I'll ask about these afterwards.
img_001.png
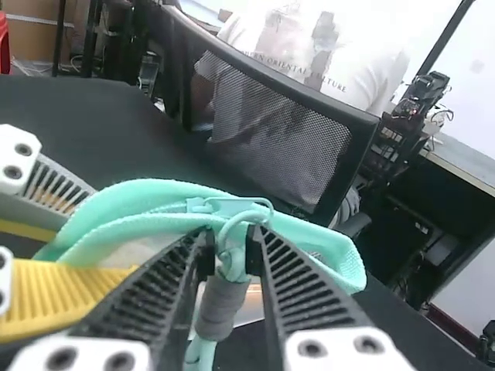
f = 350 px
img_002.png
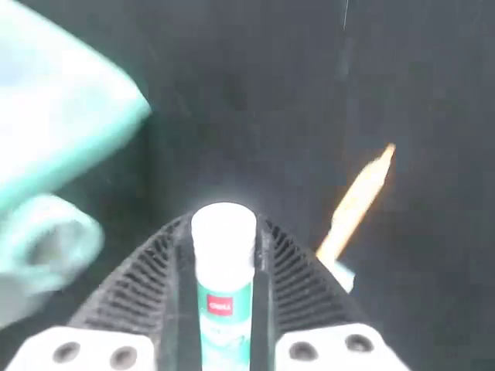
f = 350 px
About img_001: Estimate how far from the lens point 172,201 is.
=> 12.7 cm
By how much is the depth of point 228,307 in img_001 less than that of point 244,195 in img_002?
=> 9.1 cm
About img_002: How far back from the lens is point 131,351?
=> 7.5 cm
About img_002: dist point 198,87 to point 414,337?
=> 22.9 cm
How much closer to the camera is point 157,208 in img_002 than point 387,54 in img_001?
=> 37.4 cm
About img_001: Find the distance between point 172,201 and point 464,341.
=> 184.0 cm
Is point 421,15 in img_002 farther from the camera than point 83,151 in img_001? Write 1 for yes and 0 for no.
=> 0
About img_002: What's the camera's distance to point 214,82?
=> 23.7 cm
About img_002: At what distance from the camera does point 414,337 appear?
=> 24.6 cm
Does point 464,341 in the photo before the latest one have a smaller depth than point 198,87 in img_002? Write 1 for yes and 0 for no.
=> 0
